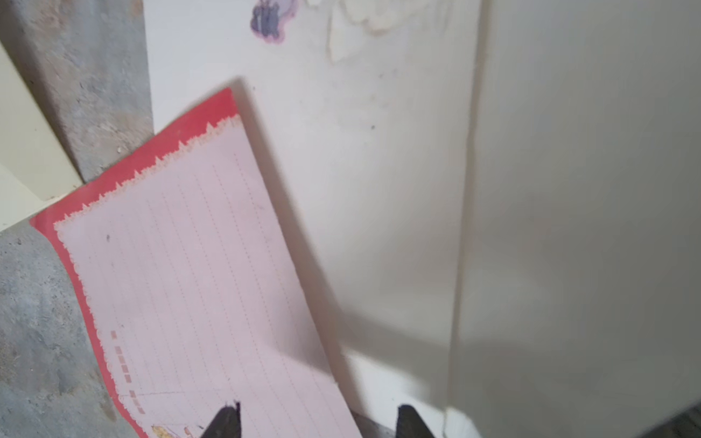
Question: Is the camera more than 2 inches away from the surface at <207, 53>? Answer yes or no.
Answer: yes

Question: Is the camera more than 2 inches away from the surface at <231, 12>? Answer yes or no.
Answer: yes

Question: Is the camera more than 2.4 inches away from the surface at <575, 64>? Answer yes or no.
Answer: yes

Question: Is the camera more than 8 inches away from the surface at <674, 417>? Answer yes or no.
Answer: no

